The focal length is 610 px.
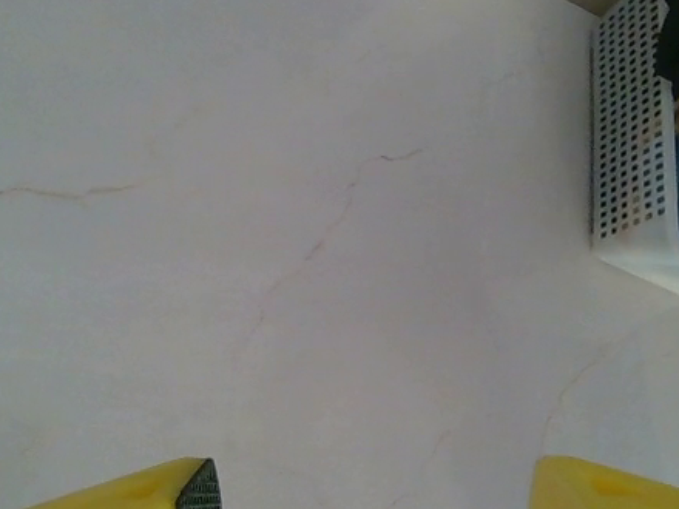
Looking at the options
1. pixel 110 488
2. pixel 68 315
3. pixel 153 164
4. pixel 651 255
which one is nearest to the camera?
pixel 110 488

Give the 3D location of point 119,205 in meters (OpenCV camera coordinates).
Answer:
(-0.123, -0.027, 0.345)

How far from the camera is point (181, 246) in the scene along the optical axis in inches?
14.17

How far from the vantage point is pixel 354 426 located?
398 mm

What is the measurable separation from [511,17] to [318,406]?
421mm

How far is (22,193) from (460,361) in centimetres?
31.4

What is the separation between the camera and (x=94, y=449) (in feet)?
1.025

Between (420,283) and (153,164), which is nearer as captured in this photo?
(153,164)

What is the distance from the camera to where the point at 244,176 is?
39.2 centimetres

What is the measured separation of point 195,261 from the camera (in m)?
0.362

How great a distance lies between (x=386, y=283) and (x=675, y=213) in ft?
0.821

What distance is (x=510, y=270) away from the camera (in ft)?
1.673

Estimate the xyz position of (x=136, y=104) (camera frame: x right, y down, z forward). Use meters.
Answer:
(-0.120, -0.089, 0.363)

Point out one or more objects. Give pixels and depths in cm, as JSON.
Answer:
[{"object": "basket", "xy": [625, 124], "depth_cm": 55.7}]

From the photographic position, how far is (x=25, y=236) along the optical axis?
0.316 metres

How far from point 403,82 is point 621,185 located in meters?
0.227

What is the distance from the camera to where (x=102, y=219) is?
0.339 metres

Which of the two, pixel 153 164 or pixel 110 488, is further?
pixel 153 164
